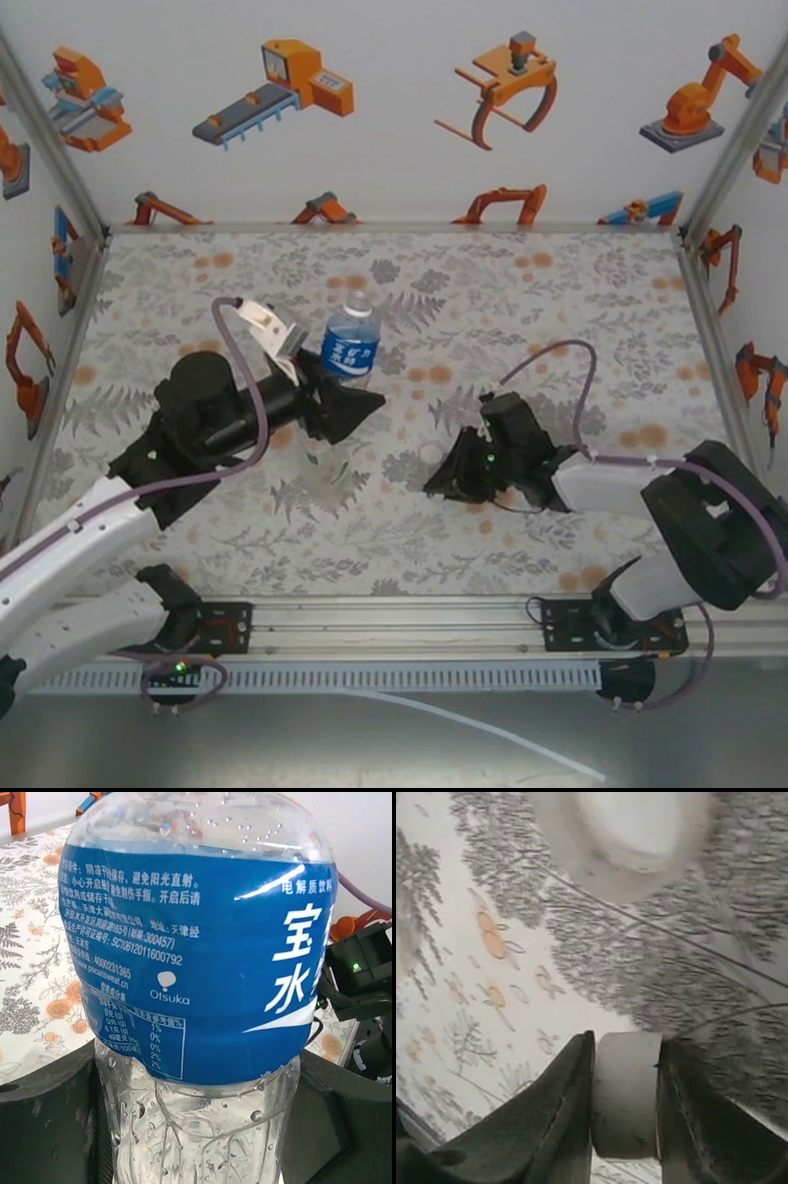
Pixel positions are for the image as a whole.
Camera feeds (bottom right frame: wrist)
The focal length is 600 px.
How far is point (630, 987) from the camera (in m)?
0.151
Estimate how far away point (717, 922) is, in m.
0.120
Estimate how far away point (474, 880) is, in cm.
18.4
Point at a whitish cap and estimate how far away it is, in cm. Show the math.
Position in the image: (627, 1099)
Edge pixels: (623, 1159), (628, 1033)
Size in the image = √((628 − 623)² + (1159 − 1033)²) = 126 px
Real size ≈ 2.9 cm
Distance from the camera = focal length × real size / size in the image = 600 × 2.9 / 126 = 13.8 cm
